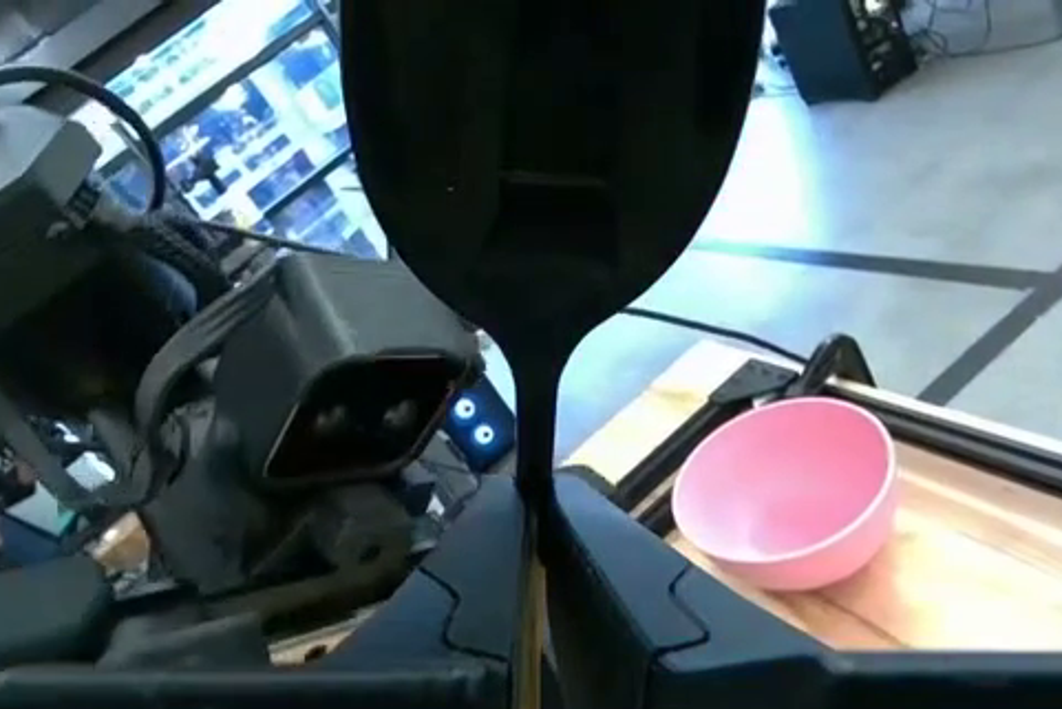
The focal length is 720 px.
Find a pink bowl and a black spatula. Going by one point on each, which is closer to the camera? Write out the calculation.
Pink bowl: pixel (791, 491), depth ≈ 53.3 cm
Black spatula: pixel (535, 199), depth ≈ 8.9 cm
Depths: 8.9 < 53.3
Closer: black spatula
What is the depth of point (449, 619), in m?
0.065
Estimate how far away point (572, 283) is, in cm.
9.3
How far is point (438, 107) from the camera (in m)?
0.082
